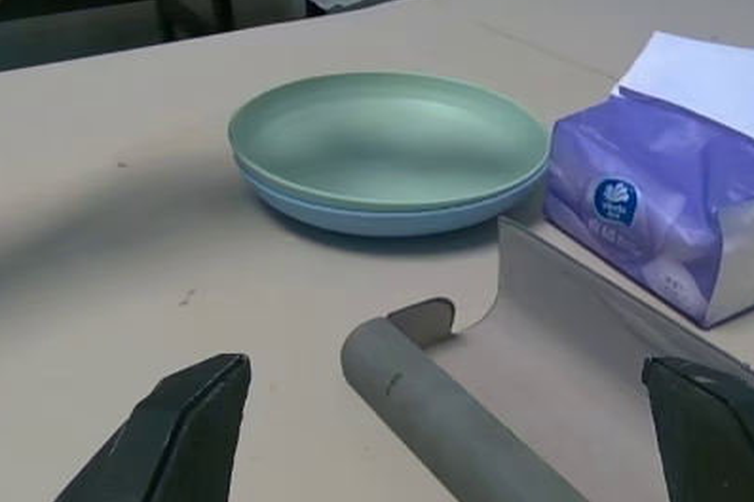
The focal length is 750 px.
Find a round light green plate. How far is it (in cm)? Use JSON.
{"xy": [358, 139], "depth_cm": 47.8}
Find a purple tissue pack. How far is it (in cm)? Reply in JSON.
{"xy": [720, 225], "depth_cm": 31.3}
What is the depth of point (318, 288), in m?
0.362
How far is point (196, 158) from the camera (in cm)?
48.0
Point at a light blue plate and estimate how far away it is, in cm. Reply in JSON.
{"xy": [323, 215], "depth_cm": 38.5}
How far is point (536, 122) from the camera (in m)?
0.457
